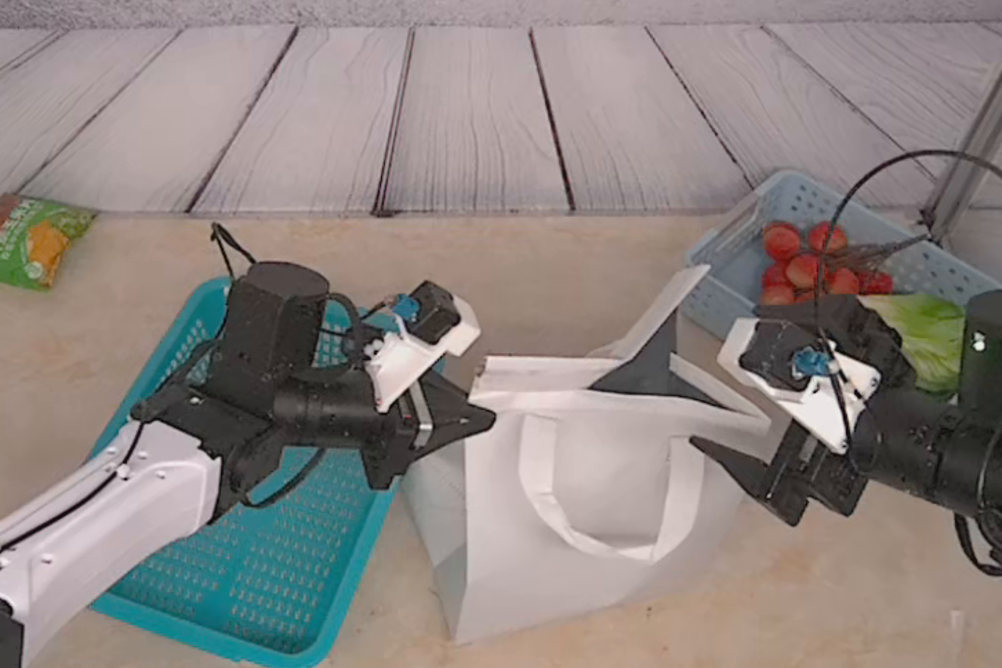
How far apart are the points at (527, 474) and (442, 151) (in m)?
0.531
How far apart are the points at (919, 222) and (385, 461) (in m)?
0.860
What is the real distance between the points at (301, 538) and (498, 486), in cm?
24.4
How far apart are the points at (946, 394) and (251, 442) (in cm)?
39.3
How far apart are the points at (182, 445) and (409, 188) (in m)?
0.684
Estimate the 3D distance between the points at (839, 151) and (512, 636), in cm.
69.1
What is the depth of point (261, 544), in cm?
97.0
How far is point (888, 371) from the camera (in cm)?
61.9
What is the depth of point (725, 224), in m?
1.120
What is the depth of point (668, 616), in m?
0.923
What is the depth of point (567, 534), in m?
0.748
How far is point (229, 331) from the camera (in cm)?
67.9
